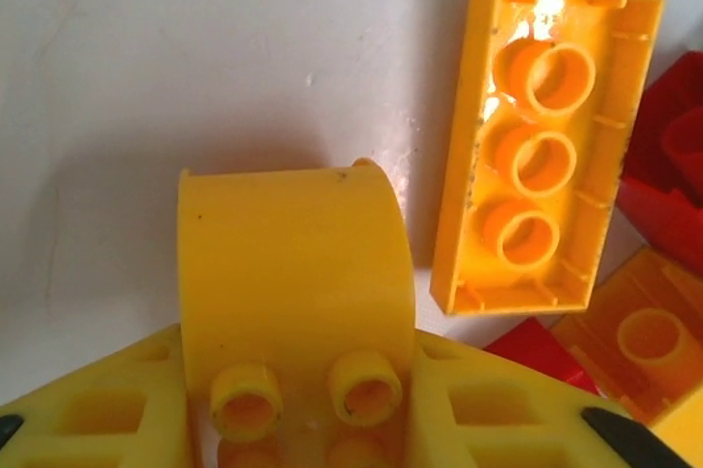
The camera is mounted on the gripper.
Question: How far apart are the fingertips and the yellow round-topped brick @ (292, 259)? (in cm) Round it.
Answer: 3 cm

